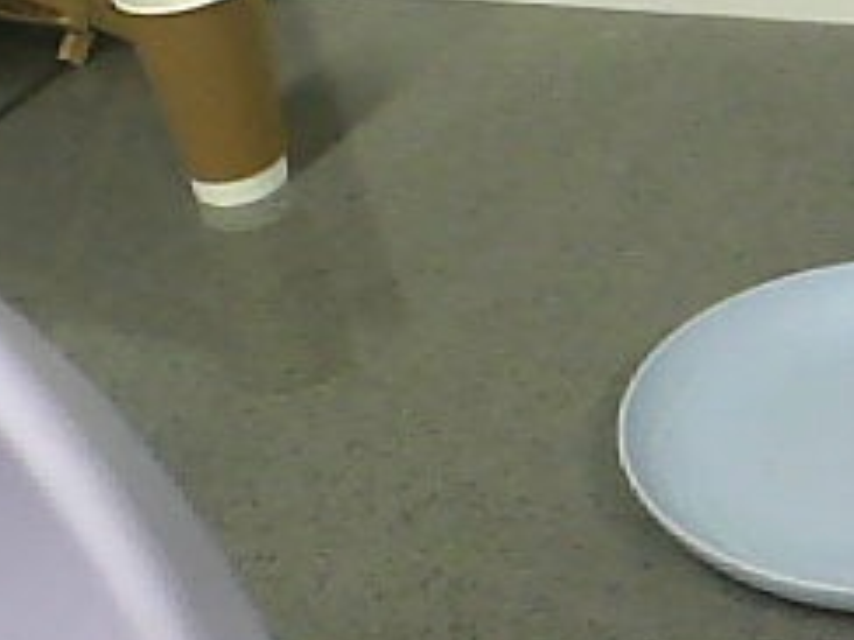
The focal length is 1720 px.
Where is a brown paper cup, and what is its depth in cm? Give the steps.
Position in the image: (190, 5)
Opposite edges: (156, 83), (274, 66)
Size in the image = sqrt((274 - 156)^2 + (83 - 66)^2) = 119 px
Actual size: about 6.9 cm
Distance from the camera = focal length * actual size / size in the image = 1720 * 6.9 / 119 = 99.7 cm
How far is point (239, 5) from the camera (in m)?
0.953
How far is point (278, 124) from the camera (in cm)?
102.2
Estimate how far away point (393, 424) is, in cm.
81.6
